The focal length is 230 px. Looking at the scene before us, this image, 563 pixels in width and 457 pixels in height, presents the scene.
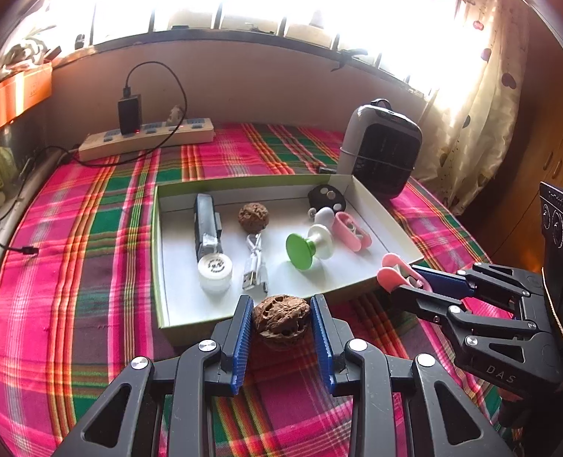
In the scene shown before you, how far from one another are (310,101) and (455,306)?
0.53 metres

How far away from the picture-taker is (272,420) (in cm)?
10.8

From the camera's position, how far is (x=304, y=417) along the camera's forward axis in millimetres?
112

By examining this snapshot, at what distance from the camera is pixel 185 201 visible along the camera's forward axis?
0.22 metres

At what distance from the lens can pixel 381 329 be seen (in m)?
0.17

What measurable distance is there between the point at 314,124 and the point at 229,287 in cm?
50.4

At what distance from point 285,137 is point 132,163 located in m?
0.30

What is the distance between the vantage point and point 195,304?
0.16 m

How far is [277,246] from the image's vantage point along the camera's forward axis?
0.716 ft

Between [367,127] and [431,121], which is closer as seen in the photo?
[367,127]

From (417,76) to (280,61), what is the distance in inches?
18.08

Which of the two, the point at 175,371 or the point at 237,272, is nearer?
the point at 175,371

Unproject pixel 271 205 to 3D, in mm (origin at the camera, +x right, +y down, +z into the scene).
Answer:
(-11, -27, 261)

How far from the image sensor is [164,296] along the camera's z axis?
15.1cm

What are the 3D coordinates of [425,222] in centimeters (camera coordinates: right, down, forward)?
(23.7, -1.4, 32.6)

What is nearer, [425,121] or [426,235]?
[426,235]

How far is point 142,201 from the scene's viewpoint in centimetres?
22.8

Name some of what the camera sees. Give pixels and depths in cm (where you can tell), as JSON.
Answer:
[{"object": "brown walnut", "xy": [281, 320], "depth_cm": 9.8}, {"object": "green-rimmed box", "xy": [177, 327], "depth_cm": 11.1}, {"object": "black disc", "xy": [326, 198], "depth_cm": 26.0}, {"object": "white jar", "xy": [215, 270], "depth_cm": 16.2}, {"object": "green spool", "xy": [307, 249], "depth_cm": 18.5}, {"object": "USB cable", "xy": [255, 265]}]
